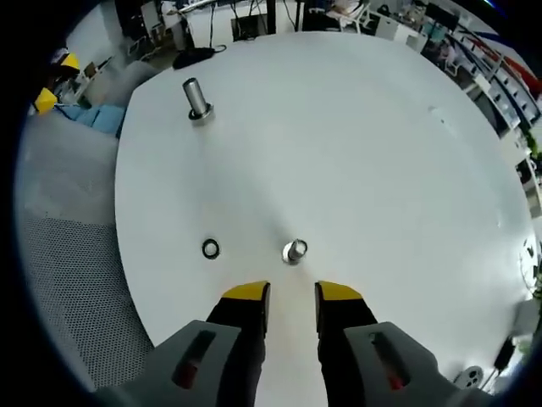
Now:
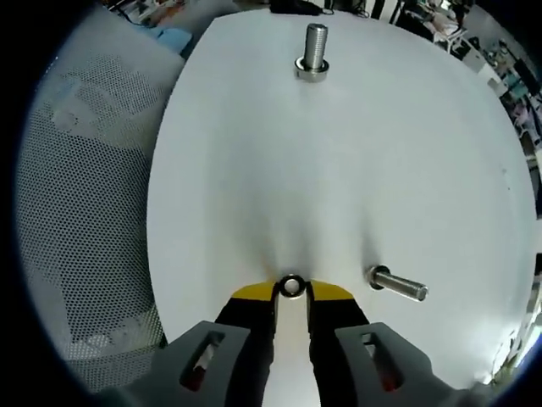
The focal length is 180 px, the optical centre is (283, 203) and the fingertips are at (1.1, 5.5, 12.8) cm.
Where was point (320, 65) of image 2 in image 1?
[205, 109]
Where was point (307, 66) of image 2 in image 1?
[197, 114]
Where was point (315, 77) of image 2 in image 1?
[205, 120]
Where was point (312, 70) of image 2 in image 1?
[203, 115]
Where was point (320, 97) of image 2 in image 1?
[212, 133]
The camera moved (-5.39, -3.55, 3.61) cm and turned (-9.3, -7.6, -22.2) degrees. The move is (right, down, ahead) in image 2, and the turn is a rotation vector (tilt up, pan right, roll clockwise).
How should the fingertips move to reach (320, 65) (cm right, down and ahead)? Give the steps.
Same point in image 1: (205, 109)
Lens distortion: too large to triangulate
Estimated depth ≈ 13.8 cm
Right of the camera ≈ 3.7 cm
Down from the camera ≈ -13.8 cm
From the fingertips = (right, down, depth) - fingertips = (3.7, -13.8, 13.8) - (1.1, 5.5, 12.8) = (2.6, -19.3, 1.0) cm
Would the fingertips close on that exact spot? no
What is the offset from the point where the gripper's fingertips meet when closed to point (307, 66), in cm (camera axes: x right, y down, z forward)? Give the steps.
Same point in image 1: (197, 114)
Lens distortion: too large to triangulate
Estimated depth ≈ 14.0 cm
Right of the camera ≈ 2.4 cm
Down from the camera ≈ -13.7 cm
From the fingertips = (right, down, depth) - fingertips = (2.4, -13.7, 14.0) - (1.1, 5.5, 12.8) = (1.3, -19.2, 1.2) cm
Would the fingertips close on that exact spot? no
